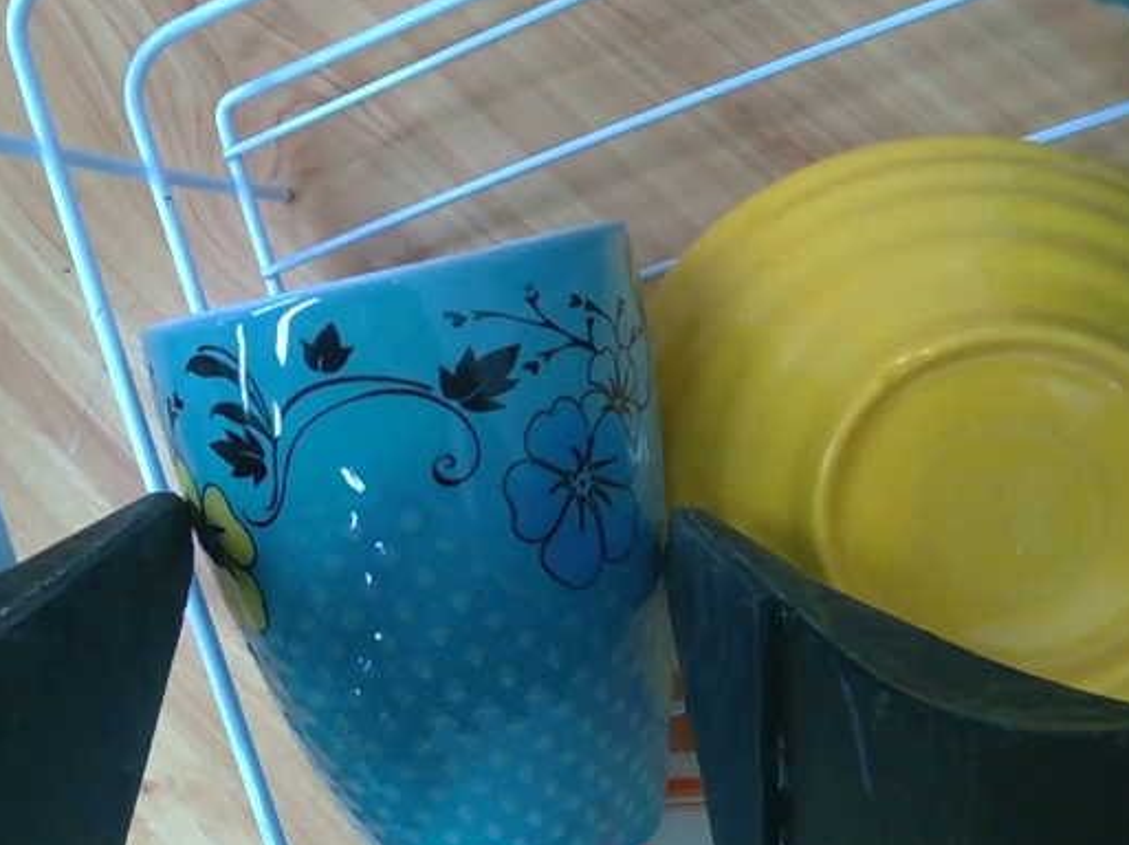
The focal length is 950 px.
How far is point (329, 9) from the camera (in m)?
0.23
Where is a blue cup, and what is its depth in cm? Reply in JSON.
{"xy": [441, 615], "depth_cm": 12.6}
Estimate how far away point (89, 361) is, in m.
0.25
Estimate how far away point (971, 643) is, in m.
0.14
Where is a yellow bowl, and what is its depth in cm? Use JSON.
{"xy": [991, 416], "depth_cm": 13.5}
